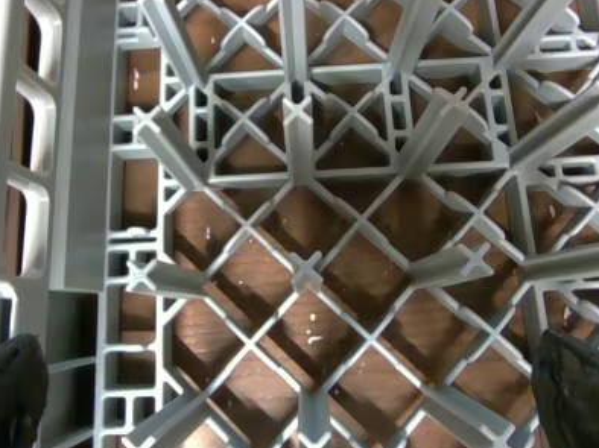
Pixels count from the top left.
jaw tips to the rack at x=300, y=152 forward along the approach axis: 0.112 m.
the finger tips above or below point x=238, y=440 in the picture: Above.
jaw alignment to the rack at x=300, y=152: Right 0.007 m / up 0.006 m.
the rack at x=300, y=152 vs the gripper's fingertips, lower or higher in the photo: Higher.
